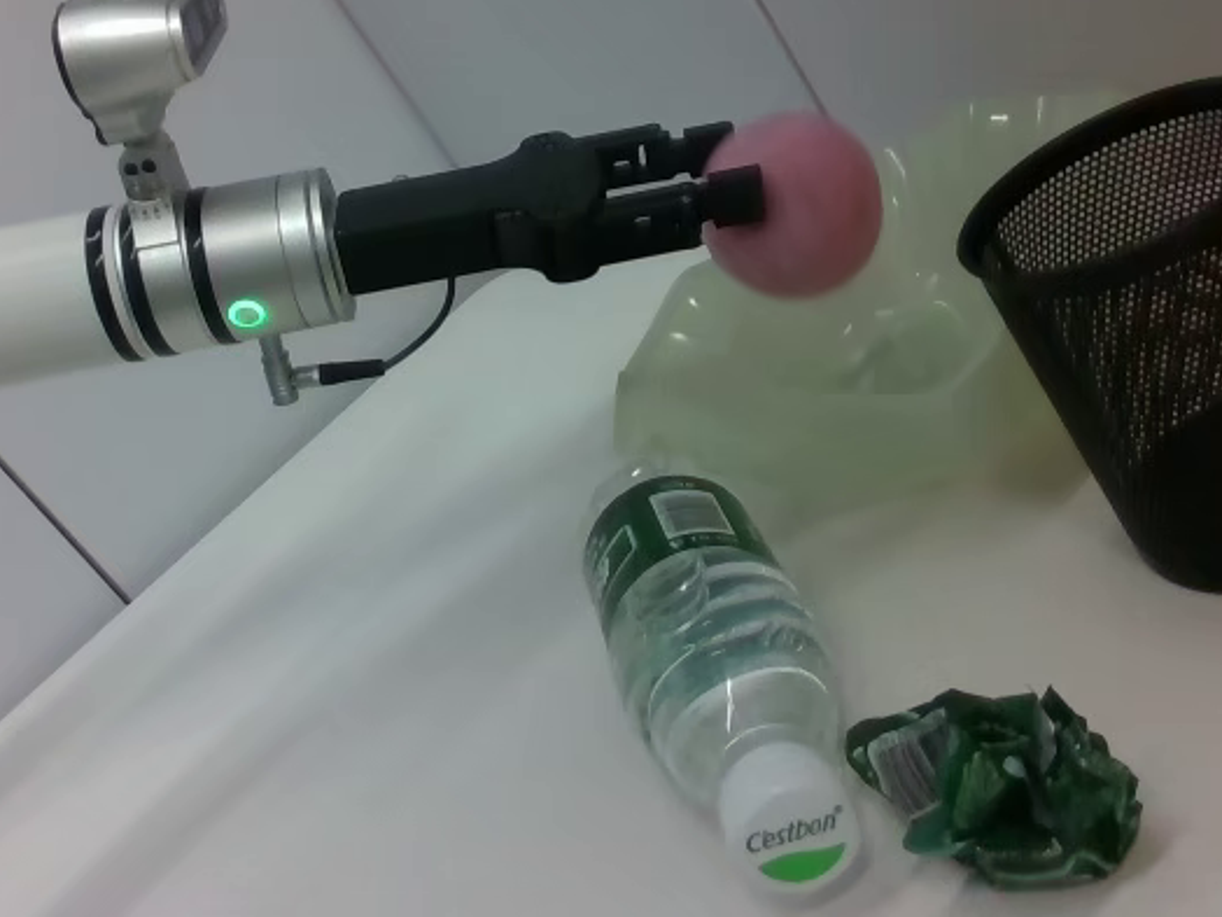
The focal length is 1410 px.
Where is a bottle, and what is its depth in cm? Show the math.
Position in the image: (712, 638)
Edges: (631, 714), (817, 640)
Size in pixels = sqrt((817 - 631)^2 + (714 - 640)^2) = 200 px
True size: about 5.5 cm
Depth = focal length * true size / size in pixels = 1410 * 5.5 / 200 = 38.8 cm
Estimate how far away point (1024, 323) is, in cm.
35.0
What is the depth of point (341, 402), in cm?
97.8
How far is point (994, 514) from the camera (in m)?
0.448
